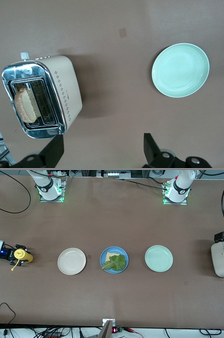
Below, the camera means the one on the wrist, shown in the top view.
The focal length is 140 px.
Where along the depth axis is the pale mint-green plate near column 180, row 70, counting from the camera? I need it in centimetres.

Somewhere near 50.1 cm.

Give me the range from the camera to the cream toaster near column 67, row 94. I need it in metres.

Estimated at 0.438 m.

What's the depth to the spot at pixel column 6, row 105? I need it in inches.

Roughly 24.6 in.

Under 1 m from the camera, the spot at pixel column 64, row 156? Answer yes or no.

yes

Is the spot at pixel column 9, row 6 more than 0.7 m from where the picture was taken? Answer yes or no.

no

